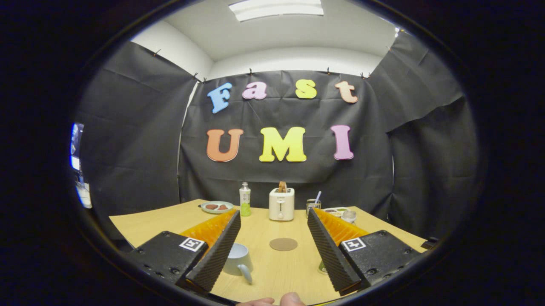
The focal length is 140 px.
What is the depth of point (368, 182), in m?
0.829
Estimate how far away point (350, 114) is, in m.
0.951
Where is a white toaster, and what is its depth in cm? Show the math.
Location: (281, 204)
Edges: (269, 204), (294, 204)
Size in the image = 294 - 269 = 25 px
True size ≈ 12.1 cm
Distance from the camera = focal length · true size / size in the image = 140 · 12.1 / 25 = 67.8 cm
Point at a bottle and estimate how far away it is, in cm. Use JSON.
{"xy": [245, 199], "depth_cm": 68.2}
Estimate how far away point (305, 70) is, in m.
1.122
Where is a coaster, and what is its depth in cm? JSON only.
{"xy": [283, 244], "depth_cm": 37.9}
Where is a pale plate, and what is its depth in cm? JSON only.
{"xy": [216, 207], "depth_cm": 71.0}
